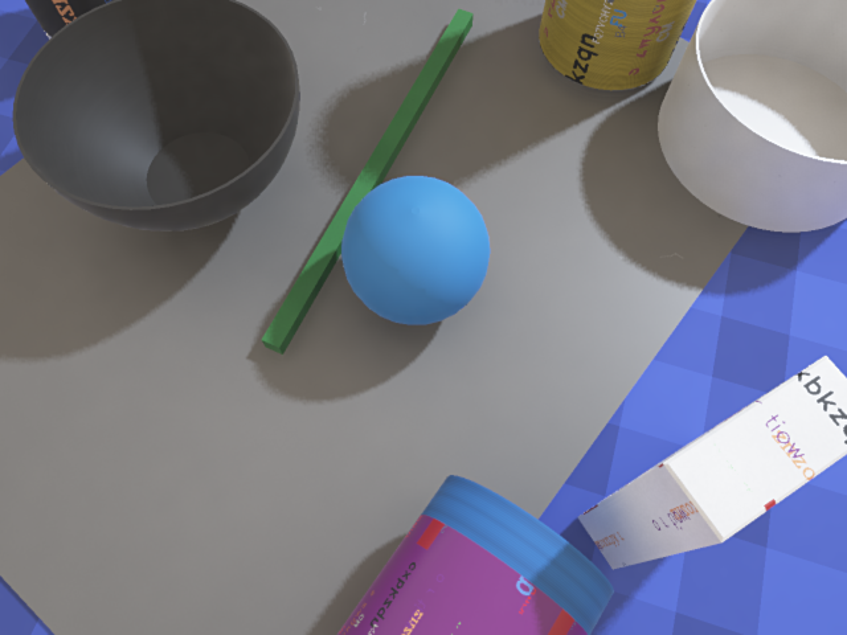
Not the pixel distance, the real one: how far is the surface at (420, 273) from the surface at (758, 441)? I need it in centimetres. 11.7 cm
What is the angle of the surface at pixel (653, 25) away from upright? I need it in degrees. 0°
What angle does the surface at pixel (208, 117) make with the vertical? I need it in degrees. 45°
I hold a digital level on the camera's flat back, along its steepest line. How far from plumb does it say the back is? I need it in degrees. 66°
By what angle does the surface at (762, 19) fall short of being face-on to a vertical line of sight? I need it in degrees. 89°
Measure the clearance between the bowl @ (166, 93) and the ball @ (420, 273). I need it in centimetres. 3.4 cm
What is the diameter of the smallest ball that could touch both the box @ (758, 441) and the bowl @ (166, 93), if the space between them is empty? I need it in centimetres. 16.3 cm
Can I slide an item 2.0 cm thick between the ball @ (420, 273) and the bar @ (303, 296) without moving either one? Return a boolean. false
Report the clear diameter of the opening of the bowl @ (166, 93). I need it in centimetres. 10.4 cm
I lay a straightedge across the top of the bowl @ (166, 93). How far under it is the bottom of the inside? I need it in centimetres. 5.2 cm
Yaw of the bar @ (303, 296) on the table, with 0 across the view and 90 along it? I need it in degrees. 66°
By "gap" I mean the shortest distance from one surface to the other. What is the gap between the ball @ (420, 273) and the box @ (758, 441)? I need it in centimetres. 8.4 cm
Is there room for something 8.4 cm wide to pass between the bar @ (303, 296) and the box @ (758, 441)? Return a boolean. true
